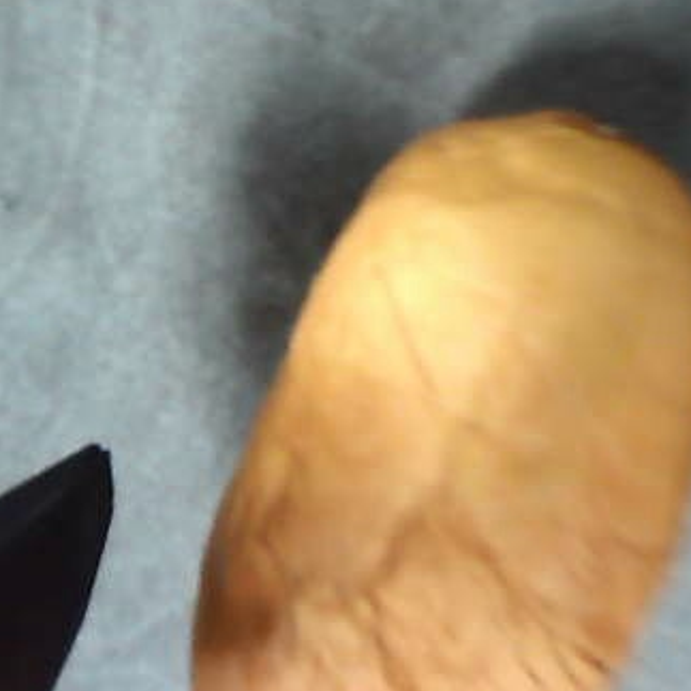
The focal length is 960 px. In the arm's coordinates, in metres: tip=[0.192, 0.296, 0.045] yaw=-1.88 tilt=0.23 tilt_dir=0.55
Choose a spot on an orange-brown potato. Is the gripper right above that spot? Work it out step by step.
Orange-brown potato: at (469, 463)
Spot straight below the gripper: (429, 474)
Error right in the image: about 0.007 m
Error up in the image: about 0.013 m
Image right, in the arm's axes = (cos(yaw), sin(yaw)) = (cos(-1.88), sin(-1.88)) = (-0.304, -0.953)
Image up, in the arm's axes = (-sin(yaw), cos(yaw)) = (0.953, -0.304)
Move = error right * image right + error up * image up = 0.007 * (-0.304, -0.953) + 0.013 * (0.953, -0.304) = (0.010, -0.011) m
Goal = tip + move = (0.192, 0.296) + (0.010, -0.011) = (0.202, 0.285) m
Length of the move = sqrt(0.010^2 + (-0.011)^2) = 0.015 m
Lined up (within 0.02 m)? 0.015 < 0.02, so yes
